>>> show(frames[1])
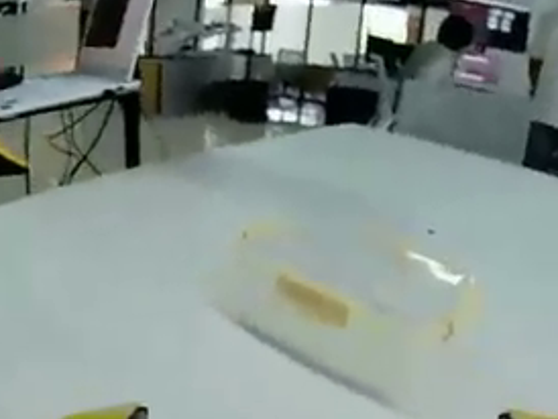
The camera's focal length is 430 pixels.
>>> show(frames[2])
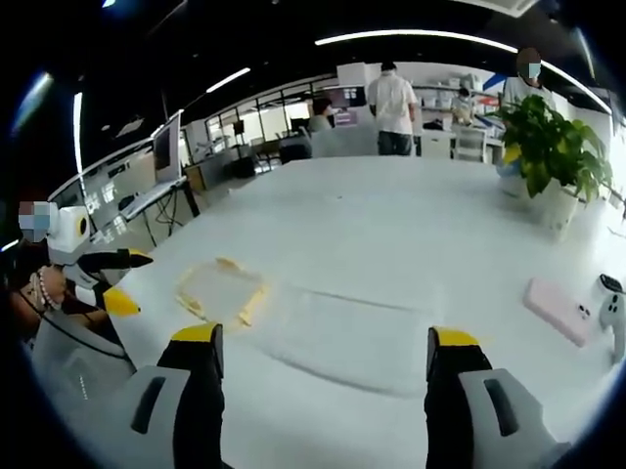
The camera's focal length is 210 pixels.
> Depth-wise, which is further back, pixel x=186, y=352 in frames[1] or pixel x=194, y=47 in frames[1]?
Pixel x=194, y=47 in frames[1]
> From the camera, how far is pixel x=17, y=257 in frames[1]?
Around 43.0 centimetres
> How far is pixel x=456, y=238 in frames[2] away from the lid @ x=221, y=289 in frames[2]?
Around 42.1 centimetres
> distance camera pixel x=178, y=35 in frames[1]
Around 543.2 centimetres
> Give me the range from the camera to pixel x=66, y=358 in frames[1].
Around 29.5 centimetres
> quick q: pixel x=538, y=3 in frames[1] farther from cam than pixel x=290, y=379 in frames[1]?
Yes
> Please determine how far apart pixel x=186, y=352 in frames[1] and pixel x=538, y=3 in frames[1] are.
Around 527.5 centimetres
